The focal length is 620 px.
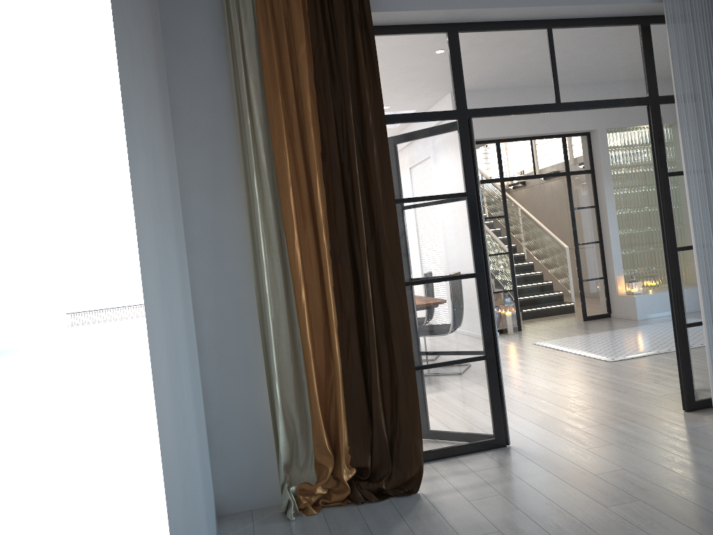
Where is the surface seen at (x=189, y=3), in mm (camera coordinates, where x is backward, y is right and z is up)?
(-3379, -913, 1358)

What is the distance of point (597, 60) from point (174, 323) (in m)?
3.34

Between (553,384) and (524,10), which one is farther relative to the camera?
(553,384)

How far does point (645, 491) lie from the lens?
302 centimetres

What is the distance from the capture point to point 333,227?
3417mm

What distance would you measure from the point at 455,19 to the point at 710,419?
3.02 m

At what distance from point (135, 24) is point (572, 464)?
3.10 m

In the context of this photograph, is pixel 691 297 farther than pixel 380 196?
Yes

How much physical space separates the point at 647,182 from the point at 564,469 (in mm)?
6798

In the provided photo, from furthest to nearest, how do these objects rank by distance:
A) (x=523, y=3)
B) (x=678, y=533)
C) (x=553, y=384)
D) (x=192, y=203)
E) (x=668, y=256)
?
(x=553, y=384) > (x=668, y=256) > (x=523, y=3) > (x=192, y=203) > (x=678, y=533)

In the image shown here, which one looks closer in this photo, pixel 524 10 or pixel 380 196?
pixel 380 196

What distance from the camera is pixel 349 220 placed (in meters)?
3.45

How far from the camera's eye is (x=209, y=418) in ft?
10.9

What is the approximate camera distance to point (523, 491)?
319 centimetres

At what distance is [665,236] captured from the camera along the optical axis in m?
4.19

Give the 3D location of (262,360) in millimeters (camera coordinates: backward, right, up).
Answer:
(-3399, -516, -601)

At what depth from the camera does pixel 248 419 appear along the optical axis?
337cm

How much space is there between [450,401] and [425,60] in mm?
2140

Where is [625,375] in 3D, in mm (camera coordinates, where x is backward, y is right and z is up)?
(-5402, 2355, -1083)

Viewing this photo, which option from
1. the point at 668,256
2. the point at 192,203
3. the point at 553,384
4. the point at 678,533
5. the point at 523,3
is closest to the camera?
the point at 678,533

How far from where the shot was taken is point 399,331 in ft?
11.0

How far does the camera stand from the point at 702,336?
422cm

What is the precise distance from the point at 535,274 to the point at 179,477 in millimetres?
9608
